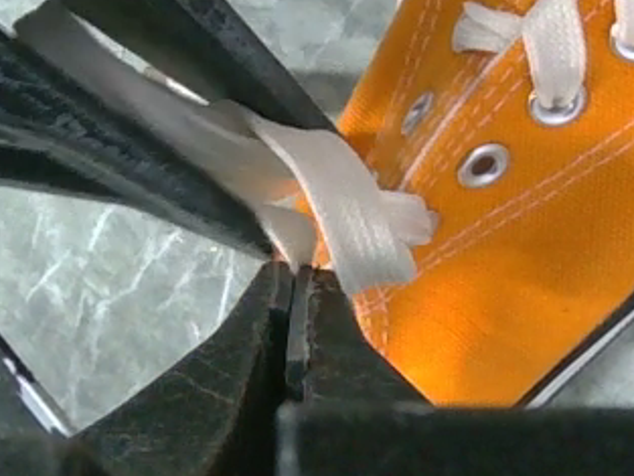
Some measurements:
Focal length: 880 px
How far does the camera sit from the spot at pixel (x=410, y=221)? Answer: Approximately 14.7 centimetres.
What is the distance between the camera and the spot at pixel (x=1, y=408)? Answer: Approximately 42.9 centimetres.
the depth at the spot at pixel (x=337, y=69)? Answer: Approximately 24.0 centimetres.
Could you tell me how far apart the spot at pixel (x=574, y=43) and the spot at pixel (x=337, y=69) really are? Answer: Approximately 11.3 centimetres.
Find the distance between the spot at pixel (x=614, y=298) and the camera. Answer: Approximately 15.9 centimetres.
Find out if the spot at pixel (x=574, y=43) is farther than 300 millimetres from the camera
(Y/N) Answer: N.
